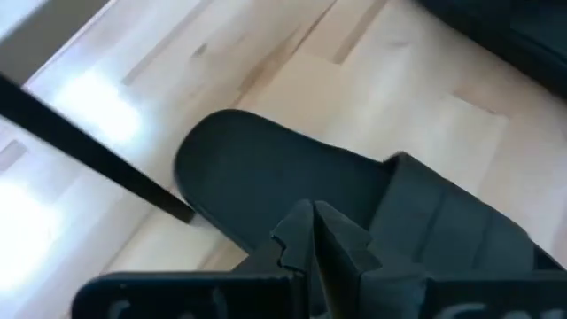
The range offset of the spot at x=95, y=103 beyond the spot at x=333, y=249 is 214 mm.
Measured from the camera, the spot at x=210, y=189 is 206 mm away.
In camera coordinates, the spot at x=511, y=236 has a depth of 162 mm.
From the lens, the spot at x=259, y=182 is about 205 mm away.
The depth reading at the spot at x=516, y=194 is 187 mm.
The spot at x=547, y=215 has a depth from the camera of 180 mm.
